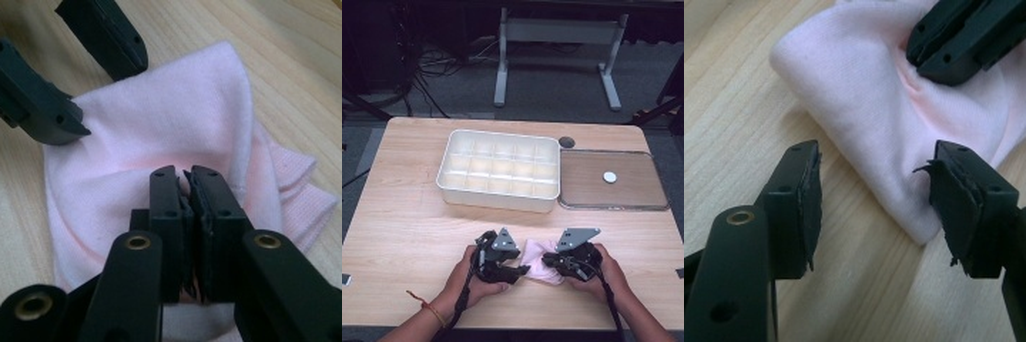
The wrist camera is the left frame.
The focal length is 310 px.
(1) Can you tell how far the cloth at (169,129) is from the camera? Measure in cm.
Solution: ~10.0 cm
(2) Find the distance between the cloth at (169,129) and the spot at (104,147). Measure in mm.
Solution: ~24 mm
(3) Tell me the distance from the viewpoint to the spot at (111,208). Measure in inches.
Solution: ~3.8 in
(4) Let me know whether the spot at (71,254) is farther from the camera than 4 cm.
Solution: Yes
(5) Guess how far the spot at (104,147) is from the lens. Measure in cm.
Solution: ~10.6 cm
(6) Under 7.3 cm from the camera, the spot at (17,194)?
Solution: No
